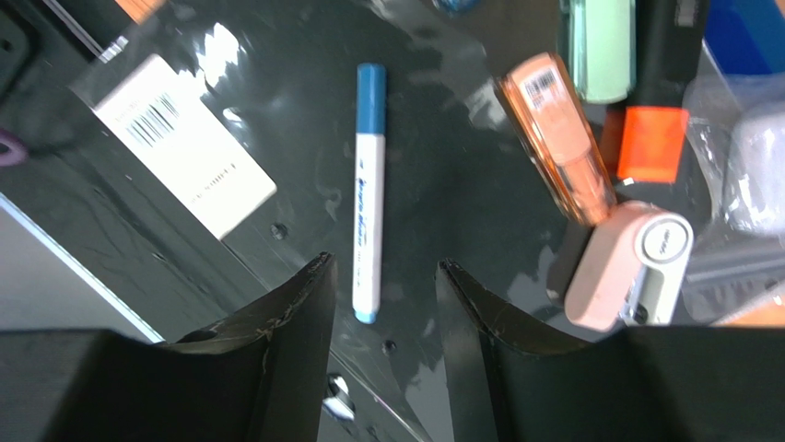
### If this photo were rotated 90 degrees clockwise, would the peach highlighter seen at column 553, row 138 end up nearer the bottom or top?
bottom

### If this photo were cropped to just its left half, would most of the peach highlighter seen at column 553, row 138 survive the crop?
no

